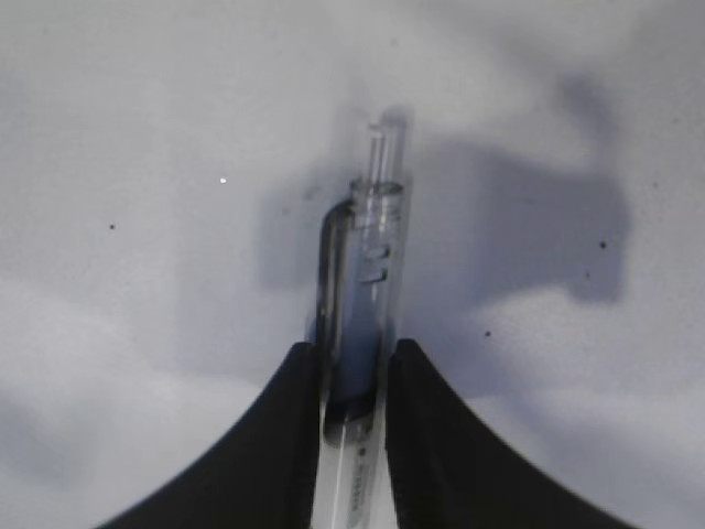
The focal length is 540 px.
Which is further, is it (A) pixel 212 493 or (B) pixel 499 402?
(B) pixel 499 402

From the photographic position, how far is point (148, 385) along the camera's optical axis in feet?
0.42

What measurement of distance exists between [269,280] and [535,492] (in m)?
0.07

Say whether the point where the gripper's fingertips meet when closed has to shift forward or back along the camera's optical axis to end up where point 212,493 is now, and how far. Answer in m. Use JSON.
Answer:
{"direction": "back", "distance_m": 0.055}

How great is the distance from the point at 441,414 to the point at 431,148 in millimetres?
52

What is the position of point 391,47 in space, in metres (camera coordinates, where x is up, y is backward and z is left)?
(0.037, -0.104, -0.007)

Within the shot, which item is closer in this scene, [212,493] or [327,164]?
[212,493]

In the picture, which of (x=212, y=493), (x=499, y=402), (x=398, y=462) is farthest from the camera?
(x=499, y=402)

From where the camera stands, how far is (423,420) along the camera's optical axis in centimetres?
8.5

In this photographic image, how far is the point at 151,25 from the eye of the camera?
0.347 ft

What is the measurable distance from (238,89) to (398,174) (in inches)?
1.42

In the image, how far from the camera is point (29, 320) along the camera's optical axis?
126 mm

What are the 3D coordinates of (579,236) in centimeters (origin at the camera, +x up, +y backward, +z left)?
(0.1, -11.2, -4.6)

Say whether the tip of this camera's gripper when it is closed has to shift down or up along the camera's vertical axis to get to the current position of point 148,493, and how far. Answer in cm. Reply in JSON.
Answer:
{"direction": "down", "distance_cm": 3.8}

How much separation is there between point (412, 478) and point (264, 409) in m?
0.03

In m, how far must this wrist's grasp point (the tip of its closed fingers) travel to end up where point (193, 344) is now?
0.04

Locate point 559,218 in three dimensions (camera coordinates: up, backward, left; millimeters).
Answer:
(5, -111, -42)

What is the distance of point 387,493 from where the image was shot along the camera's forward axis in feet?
0.43

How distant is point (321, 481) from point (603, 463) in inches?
2.58

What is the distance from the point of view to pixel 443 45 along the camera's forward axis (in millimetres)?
103

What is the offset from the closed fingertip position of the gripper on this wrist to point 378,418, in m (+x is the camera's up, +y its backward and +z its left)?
(-0.015, -0.004, -0.007)

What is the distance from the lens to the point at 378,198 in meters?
0.11

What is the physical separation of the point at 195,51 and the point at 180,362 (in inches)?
2.72

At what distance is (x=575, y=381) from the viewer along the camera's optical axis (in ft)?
0.40

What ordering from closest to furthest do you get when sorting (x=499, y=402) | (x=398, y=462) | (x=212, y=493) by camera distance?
(x=212, y=493), (x=398, y=462), (x=499, y=402)

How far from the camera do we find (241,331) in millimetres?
123
